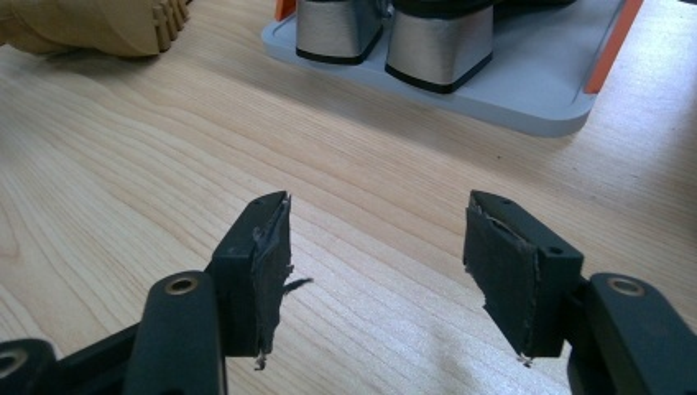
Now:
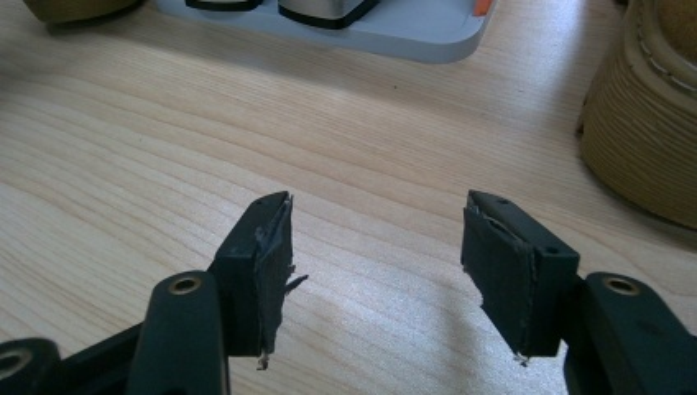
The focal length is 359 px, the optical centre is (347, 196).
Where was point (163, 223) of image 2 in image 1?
hidden
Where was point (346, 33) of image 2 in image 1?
[450, 98]
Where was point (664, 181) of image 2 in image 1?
out of view
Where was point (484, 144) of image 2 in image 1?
[595, 230]
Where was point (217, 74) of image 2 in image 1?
[321, 124]
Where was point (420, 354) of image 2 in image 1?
out of view
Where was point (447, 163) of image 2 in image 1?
hidden
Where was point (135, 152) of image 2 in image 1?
[244, 192]
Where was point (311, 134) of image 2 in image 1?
[413, 196]
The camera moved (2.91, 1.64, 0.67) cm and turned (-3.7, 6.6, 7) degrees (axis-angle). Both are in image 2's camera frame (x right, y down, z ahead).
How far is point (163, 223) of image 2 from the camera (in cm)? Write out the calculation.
In image 1: hidden, so can't triangulate
Depth by eye ~ 15.8 cm
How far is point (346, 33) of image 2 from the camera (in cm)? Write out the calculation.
In image 1: (450, 98)
Lens distortion: small
Without the rotation = (450, 98) rotated by (3.7, -6.6, -7) degrees = (394, 66)
Disparity in x = 394 - 346 = 48 px
Pixels from centre = 394 - 347 = 47 px
Depth = (focal length * move right - pixels from centre * move ahead) / disparity = (359 * 2.91 - 47 * 0.67) / 48 = (1044.69 - 31.49) / 48 = 1013.2 / 48 = 21.1 cm
